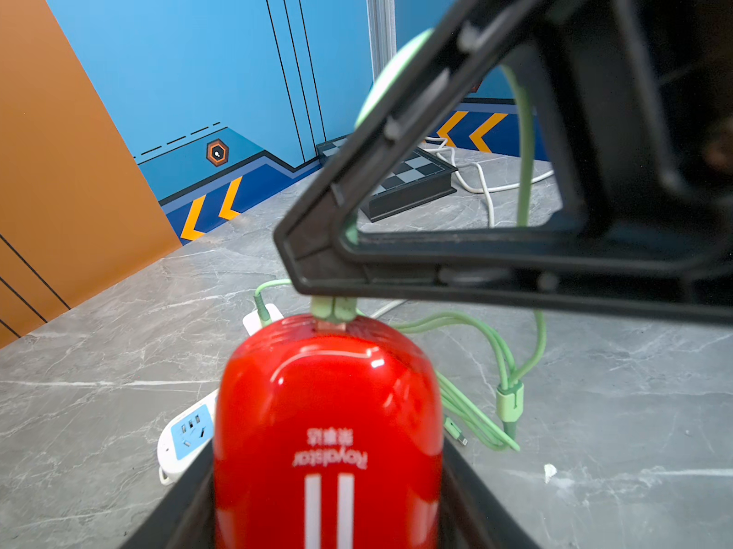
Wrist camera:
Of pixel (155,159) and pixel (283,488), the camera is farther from pixel (155,159).
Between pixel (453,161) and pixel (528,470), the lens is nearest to pixel (528,470).
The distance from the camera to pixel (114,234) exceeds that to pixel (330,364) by 40.5 cm.
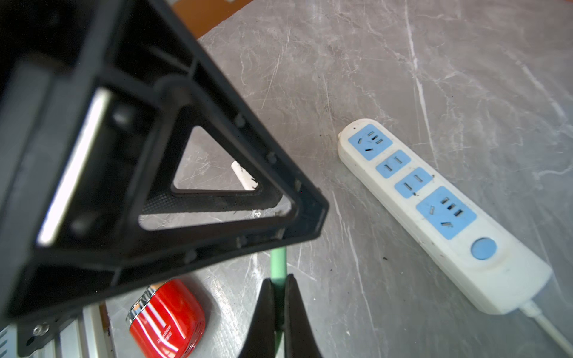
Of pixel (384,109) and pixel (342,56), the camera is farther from pixel (342,56).
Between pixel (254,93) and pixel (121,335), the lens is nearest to pixel (121,335).
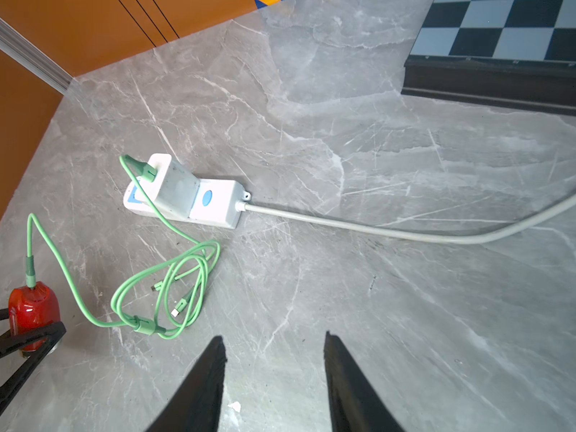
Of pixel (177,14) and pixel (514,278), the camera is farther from pixel (177,14).
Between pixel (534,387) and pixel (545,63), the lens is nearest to pixel (534,387).
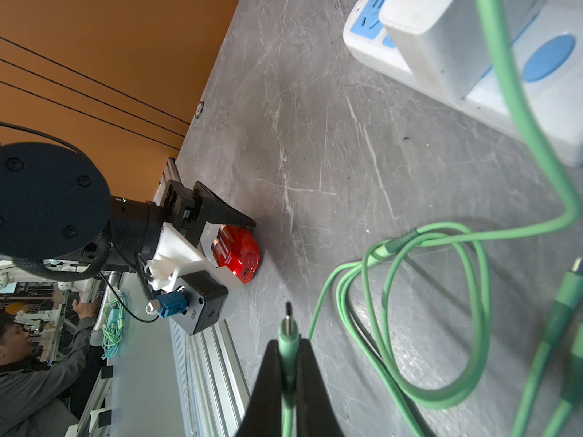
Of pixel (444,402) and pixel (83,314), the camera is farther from pixel (83,314).
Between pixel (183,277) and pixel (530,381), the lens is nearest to pixel (530,381).
